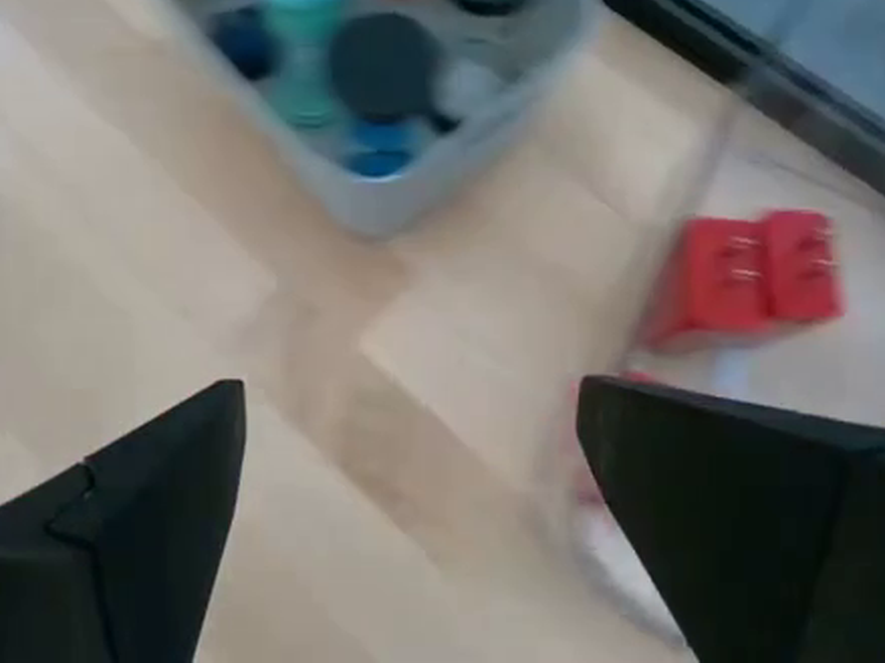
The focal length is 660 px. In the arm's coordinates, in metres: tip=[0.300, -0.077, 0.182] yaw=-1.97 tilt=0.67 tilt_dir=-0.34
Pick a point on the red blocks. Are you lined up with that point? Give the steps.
Red blocks: pixel (754, 277)
Spot straight below the gripper: (405, 475)
Offset right in the image ≈ 0.140 m
Offset up in the image ≈ 0.073 m
Image right, in the arm's axes = (cos(yaw), sin(yaw)) = (cos(-1.97), sin(-1.97)) = (-0.389, -0.921)
Image up, in the arm's axes = (-sin(yaw), cos(yaw)) = (0.921, -0.389)
Move = offset right × image right + offset up × image up = 0.140 × (-0.389, -0.921) + 0.073 × (0.921, -0.389) = (0.013, -0.157) m
Target = tip + move = (0.300, -0.077) + (0.013, -0.157) = (0.313, -0.234) m
Length of the move = √(0.013² + (-0.157)²) = 0.158 m
Lined up (within 0.02 m)? 0.158 ≥ 0.02, so no
